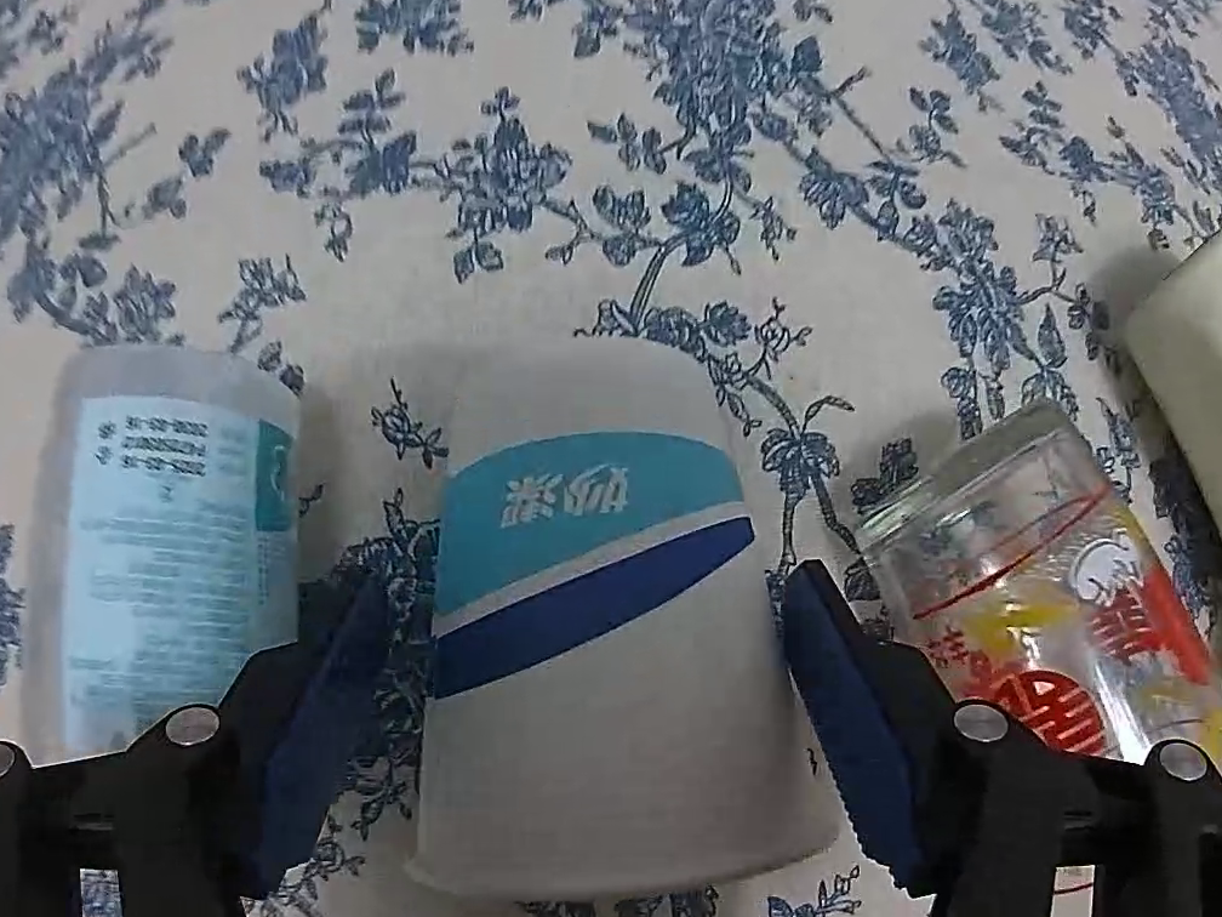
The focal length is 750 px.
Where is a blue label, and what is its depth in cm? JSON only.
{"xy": [538, 506], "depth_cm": 10.3}
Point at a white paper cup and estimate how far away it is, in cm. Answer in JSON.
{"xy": [620, 736], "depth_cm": 8.6}
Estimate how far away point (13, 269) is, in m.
0.177
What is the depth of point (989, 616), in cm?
11.4
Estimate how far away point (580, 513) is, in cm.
10.1
